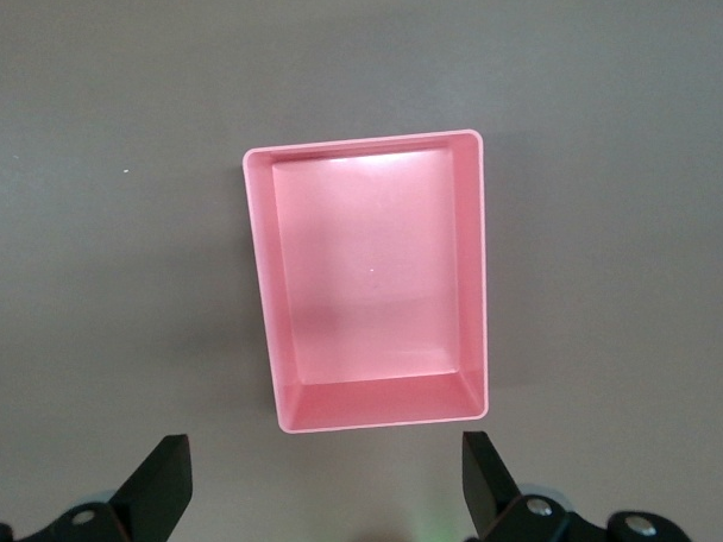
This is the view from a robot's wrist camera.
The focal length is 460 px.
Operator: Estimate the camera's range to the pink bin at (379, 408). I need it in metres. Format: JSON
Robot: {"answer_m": 0.558}
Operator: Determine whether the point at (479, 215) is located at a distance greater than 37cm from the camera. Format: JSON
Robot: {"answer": true}
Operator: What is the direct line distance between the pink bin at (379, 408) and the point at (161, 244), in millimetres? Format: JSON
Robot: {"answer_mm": 341}
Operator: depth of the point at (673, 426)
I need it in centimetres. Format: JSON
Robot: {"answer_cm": 64.1}
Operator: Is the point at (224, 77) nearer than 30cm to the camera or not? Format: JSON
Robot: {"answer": false}
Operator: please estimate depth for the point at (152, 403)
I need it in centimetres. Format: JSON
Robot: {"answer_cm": 62.6}
